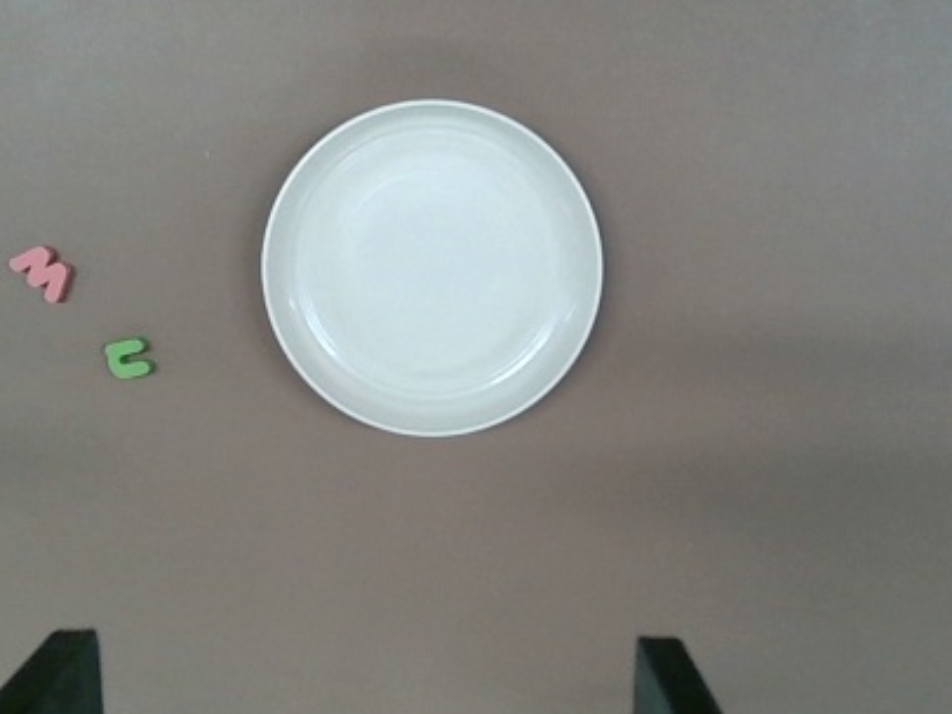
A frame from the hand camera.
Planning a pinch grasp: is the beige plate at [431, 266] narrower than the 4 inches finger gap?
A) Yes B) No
B

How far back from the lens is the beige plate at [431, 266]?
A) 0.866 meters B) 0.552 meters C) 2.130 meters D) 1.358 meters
B

